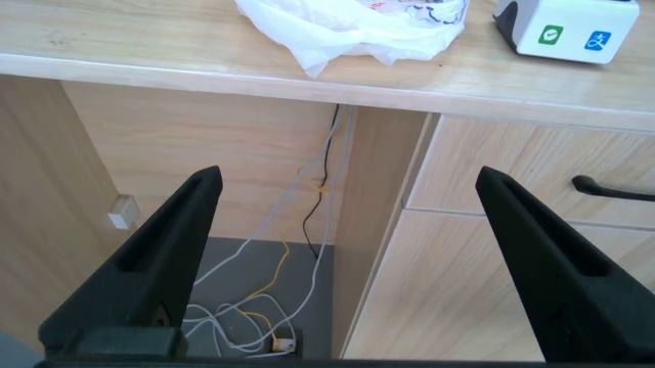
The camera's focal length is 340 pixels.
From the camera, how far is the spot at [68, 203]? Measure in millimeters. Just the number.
886

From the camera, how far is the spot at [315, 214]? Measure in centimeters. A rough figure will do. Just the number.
115

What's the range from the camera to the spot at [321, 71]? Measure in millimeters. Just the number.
263

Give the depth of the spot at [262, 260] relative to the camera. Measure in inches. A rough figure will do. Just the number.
48

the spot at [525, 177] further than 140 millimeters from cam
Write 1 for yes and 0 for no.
1

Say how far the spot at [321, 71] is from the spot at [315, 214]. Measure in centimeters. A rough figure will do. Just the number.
91

